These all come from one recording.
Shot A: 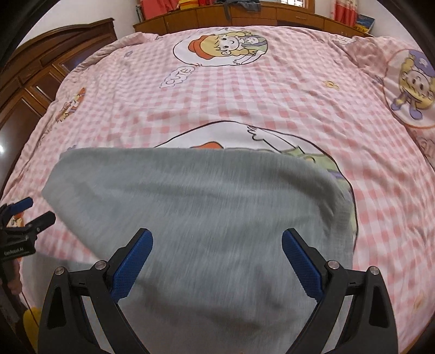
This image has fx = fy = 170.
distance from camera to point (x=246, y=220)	7.3 in
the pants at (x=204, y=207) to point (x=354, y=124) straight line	13.4 in
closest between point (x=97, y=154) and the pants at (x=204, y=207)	the pants at (x=204, y=207)
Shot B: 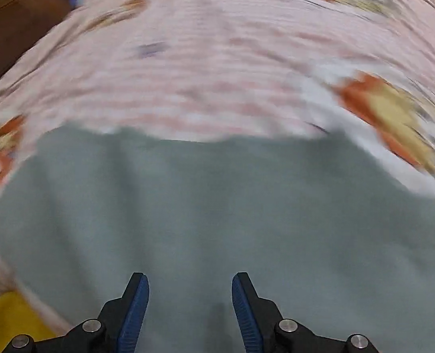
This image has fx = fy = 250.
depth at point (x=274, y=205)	7.3 in
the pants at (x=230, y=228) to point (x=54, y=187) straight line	7.7 in
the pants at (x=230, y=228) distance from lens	7.0 in
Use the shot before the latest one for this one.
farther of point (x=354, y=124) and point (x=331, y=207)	point (x=354, y=124)
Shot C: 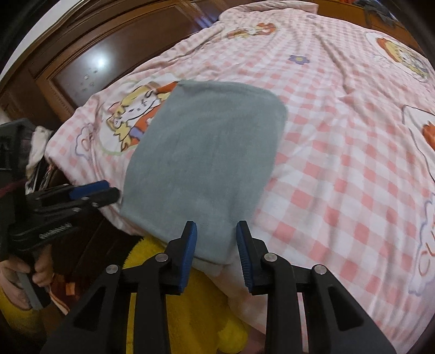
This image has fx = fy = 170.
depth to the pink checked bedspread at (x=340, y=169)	5.2 in
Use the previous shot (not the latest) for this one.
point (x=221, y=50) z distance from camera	14.5 in
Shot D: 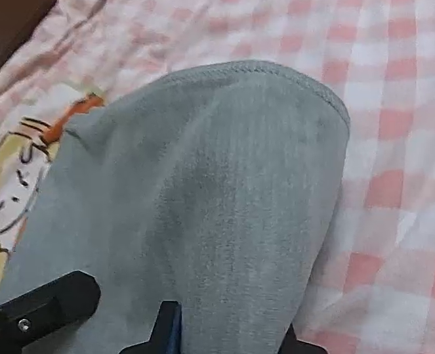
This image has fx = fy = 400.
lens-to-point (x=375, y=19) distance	8.3 in
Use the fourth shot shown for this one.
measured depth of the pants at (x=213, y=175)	4.9 in
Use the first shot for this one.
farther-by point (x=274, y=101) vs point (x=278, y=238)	5.0 in
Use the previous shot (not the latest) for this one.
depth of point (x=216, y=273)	5.1 in
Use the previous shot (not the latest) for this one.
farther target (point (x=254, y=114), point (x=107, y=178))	point (x=107, y=178)
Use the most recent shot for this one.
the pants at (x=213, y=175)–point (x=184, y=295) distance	1.5 in
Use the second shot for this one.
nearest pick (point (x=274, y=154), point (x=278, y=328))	point (x=278, y=328)
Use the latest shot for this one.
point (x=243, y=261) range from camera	4.4 in
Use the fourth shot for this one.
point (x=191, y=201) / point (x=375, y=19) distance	6.4 in
